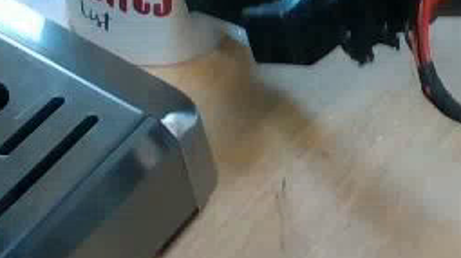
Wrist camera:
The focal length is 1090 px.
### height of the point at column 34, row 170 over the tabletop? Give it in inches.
The point at column 34, row 170 is 2.2 inches above the tabletop.

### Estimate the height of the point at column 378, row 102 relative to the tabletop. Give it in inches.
Measured up from the tabletop, the point at column 378, row 102 is at 0.0 inches.

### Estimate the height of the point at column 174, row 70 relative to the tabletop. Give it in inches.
Measured up from the tabletop, the point at column 174, row 70 is at 0.0 inches.

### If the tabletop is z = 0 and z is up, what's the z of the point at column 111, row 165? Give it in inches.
Measured up from the tabletop, the point at column 111, row 165 is at 2.2 inches.

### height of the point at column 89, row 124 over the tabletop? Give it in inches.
The point at column 89, row 124 is 2.1 inches above the tabletop.

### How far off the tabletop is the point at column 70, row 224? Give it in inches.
The point at column 70, row 224 is 2.1 inches above the tabletop.

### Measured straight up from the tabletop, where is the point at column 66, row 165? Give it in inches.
Relative to the tabletop, the height of the point at column 66, row 165 is 2.2 inches.

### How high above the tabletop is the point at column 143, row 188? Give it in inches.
Relative to the tabletop, the height of the point at column 143, row 188 is 1.9 inches.

